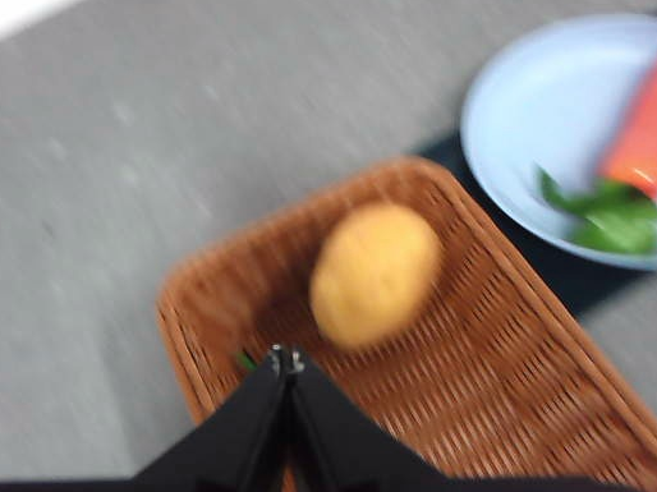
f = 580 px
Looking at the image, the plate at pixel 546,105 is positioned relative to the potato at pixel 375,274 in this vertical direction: up.
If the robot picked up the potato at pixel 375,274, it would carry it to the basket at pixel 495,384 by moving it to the right in the frame.
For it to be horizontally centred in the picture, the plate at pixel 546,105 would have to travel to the left.
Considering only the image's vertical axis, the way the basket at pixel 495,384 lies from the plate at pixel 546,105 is down.
